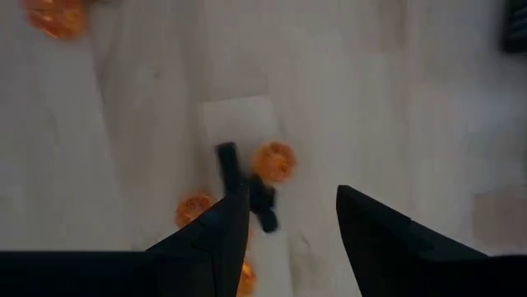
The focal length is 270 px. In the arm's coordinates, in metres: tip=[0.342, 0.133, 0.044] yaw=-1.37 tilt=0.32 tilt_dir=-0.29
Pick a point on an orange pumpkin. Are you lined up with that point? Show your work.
Orange pumpkin: pixel (55, 16)
Going straight down, the gripper lands at: (270, 174)
Gap right in the image: about -0.107 m
Gap up in the image: about 0.081 m
Image right, in the arm's axes = (cos(yaw), sin(yaw)) = (cos(-1.37), sin(-1.37)) = (0.199, -0.980)
Image up, in the arm's axes = (-sin(yaw), cos(yaw)) = (0.980, 0.199)
Move = gap right * image right + gap up * image up = -0.107 * (0.199, -0.980) + 0.081 * (0.980, 0.199) = (0.058, 0.121) m
Goal = tip + move = (0.342, 0.133) + (0.058, 0.121) = (0.400, 0.254) m
Distance to move = sqrt(0.058^2 + 0.121^2) = 0.134 m
Lined up (within 0.02 m)? 0.134 >= 0.02, so no
